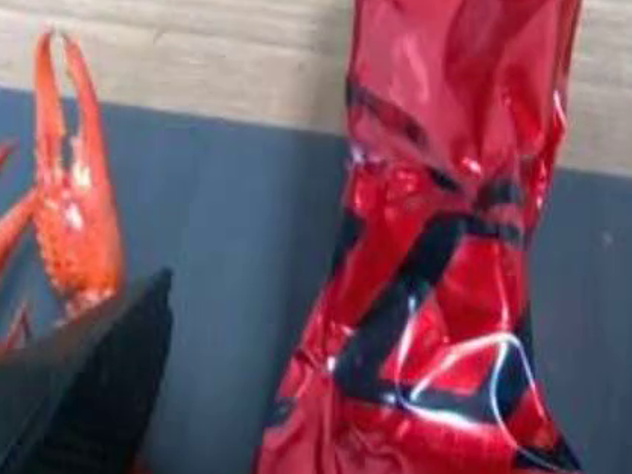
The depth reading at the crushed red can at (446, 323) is 10.6 centimeters.
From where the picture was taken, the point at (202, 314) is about 16.8 centimeters away.
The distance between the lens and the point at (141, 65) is 21.2 centimeters.
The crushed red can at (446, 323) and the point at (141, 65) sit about 13.4 centimeters from each other.
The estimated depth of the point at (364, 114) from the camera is 13.0 centimeters.
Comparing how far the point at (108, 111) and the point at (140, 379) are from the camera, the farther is the point at (108, 111).
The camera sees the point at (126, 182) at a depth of 18.9 centimeters.
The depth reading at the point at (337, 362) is 10.6 centimeters.
